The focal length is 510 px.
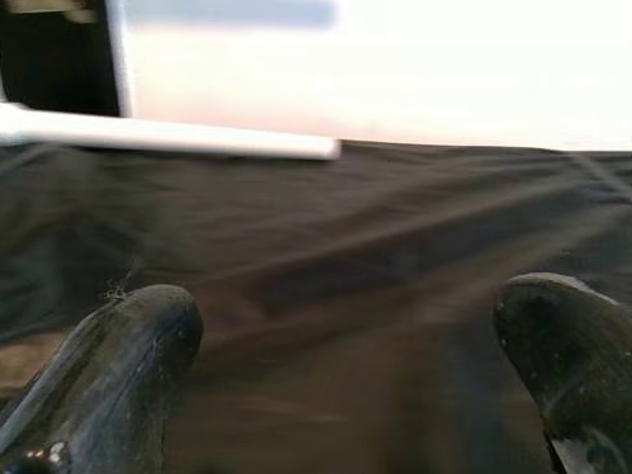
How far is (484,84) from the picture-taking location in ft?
2.246

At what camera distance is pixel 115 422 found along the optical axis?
64 millimetres

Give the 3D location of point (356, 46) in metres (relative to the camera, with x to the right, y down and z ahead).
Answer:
(0.053, -0.251, 0.678)

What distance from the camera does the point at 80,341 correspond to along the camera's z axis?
0.070 metres

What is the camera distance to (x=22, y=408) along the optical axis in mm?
60

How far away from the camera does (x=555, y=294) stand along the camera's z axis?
0.279 feet

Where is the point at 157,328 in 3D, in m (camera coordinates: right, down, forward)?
(-0.025, 0.014, 0.078)

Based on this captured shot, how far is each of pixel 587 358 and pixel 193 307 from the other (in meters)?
0.065

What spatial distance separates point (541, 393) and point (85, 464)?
0.071 meters

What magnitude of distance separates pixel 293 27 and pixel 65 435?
68.8 cm

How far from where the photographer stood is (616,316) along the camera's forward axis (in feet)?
0.243

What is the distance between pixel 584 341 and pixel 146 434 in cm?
6.6

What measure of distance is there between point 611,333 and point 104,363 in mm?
70

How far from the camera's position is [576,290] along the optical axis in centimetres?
8.3

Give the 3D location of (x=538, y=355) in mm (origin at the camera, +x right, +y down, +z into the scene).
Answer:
(38, 20, 87)

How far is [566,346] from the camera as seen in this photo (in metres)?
0.079

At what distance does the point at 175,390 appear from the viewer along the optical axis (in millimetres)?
83
